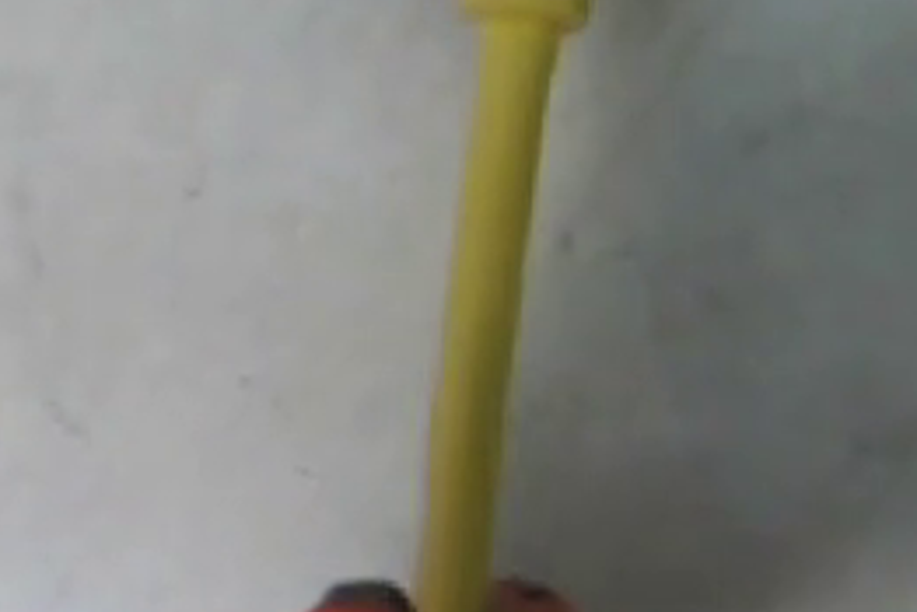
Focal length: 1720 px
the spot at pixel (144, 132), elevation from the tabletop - 0.0 cm
